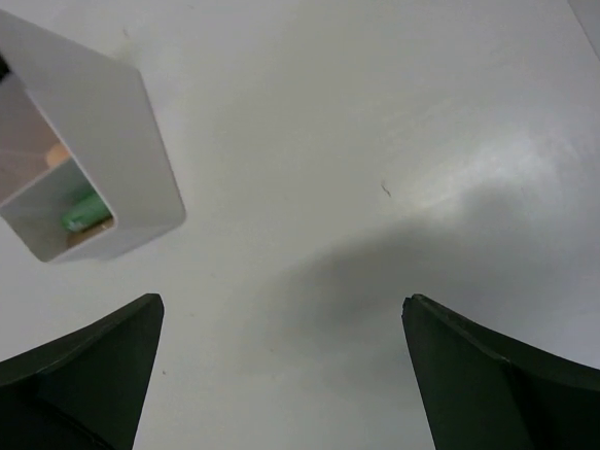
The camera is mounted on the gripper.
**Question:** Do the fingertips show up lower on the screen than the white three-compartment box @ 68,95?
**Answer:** Yes.

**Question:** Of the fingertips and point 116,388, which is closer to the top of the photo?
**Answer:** The fingertips are closer to the top edge than point 116,388.

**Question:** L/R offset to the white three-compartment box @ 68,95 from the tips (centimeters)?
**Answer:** Probably 14.1 centimeters to the left.

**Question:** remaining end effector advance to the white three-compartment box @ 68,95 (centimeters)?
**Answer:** Something like 16.6 centimeters.

